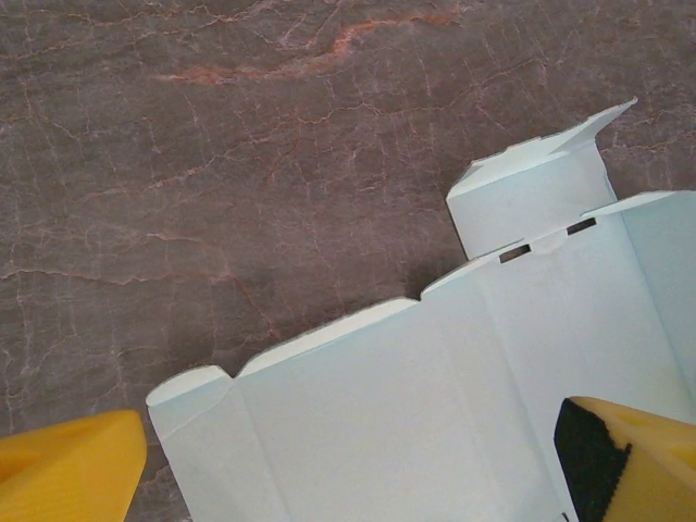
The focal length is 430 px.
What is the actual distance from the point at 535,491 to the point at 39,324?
10.55 inches

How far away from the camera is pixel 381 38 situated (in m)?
0.239

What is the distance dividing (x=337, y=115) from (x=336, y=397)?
0.148 metres

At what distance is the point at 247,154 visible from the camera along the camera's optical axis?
0.218 metres

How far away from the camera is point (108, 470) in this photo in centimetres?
8.1

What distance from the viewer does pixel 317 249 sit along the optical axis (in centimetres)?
22.2

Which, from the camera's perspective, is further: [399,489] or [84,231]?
[399,489]

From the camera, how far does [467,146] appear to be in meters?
0.246

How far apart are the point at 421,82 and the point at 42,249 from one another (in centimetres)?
21.2

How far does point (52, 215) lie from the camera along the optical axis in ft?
0.643

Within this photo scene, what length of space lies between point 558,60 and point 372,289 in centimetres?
18.8

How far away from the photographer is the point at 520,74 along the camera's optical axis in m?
0.258

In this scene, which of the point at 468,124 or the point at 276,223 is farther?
the point at 468,124

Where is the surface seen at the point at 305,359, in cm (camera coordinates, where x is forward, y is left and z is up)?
(21.5, 1.9, -4.9)

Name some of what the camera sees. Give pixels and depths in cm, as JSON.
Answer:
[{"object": "paper box", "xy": [435, 413], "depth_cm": 22.8}]

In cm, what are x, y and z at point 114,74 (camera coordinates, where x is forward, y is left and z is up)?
(20.7, 11.1, 9.1)

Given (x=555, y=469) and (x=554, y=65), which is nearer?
(x=555, y=469)

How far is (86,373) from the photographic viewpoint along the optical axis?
0.636ft
